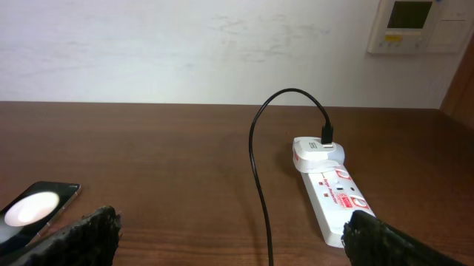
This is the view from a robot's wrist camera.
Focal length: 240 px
side offset from the jaws to the phone	left 258 mm
the phone forward offset from the gripper tips along the tool axis	152 mm
